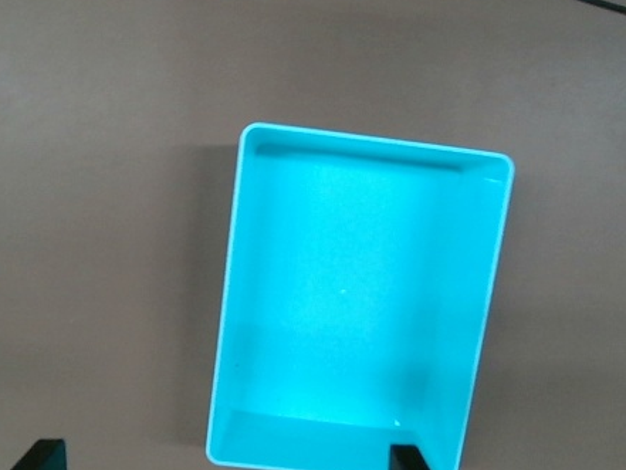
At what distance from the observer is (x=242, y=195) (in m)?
0.516

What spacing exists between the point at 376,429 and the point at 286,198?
279 mm

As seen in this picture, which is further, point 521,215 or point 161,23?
point 521,215

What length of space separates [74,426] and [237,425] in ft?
0.631

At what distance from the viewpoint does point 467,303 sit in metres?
0.540

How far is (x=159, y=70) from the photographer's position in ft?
1.849

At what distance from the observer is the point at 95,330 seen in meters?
0.587

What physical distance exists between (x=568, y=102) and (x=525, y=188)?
0.097m

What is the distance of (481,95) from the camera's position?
23.23 inches

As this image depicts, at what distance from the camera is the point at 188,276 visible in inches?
23.15

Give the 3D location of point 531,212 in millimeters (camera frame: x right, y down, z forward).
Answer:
(232, -24, 606)

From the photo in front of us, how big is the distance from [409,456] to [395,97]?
49.3cm

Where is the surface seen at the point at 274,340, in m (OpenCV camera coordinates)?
(-0.043, 0.116, 0.602)

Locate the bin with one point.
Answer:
(486, 281)

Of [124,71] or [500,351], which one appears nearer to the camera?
[124,71]

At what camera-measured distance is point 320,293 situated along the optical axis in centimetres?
60.0

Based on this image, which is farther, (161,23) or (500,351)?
(500,351)

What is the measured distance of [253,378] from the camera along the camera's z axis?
605mm
